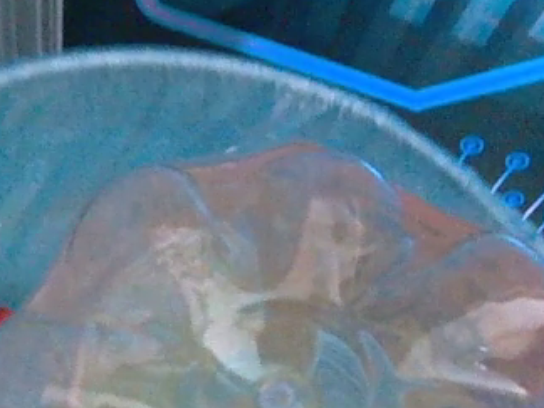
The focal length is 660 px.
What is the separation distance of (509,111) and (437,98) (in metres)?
0.051

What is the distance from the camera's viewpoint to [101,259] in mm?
74

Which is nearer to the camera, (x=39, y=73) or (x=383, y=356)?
(x=383, y=356)

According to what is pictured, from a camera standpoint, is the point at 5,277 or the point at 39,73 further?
the point at 5,277

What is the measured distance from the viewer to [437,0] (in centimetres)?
39.8

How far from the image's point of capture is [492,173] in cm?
50.7

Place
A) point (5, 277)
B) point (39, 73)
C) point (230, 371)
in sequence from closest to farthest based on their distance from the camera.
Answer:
point (230, 371)
point (39, 73)
point (5, 277)

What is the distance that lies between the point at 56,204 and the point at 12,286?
0.048 meters

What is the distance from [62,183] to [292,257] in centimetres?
19.7

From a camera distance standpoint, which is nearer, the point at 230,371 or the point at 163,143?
the point at 230,371

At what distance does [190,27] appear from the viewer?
455mm

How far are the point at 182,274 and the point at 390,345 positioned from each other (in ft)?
0.075

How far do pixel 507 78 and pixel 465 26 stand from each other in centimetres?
5.2

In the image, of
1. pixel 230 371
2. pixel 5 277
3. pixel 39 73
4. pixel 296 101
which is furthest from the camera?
pixel 5 277

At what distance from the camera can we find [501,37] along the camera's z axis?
41.0 cm

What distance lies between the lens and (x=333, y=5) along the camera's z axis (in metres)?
0.417

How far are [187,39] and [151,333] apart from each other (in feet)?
1.383

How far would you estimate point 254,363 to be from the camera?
0.217 feet

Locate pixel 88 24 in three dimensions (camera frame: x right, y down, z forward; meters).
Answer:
(-0.137, -0.133, 0.473)

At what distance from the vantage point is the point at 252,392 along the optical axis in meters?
0.064

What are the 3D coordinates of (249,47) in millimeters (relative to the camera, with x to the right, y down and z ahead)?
(-16, -112, 459)

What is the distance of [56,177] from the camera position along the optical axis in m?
0.246

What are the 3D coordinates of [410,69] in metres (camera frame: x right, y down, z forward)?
(0.095, -0.093, 0.445)
